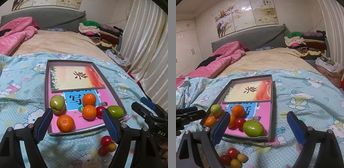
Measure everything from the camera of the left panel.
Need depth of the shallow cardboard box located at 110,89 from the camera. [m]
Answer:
Its depth is about 0.288m.
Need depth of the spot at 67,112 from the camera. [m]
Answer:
Its depth is about 0.198m.
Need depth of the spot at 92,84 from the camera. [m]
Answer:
Its depth is about 0.294m.
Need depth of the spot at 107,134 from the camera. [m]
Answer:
Its depth is about 0.186m.
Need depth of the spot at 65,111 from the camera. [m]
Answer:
Its depth is about 0.200m.
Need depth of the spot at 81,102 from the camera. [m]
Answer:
Its depth is about 0.234m.
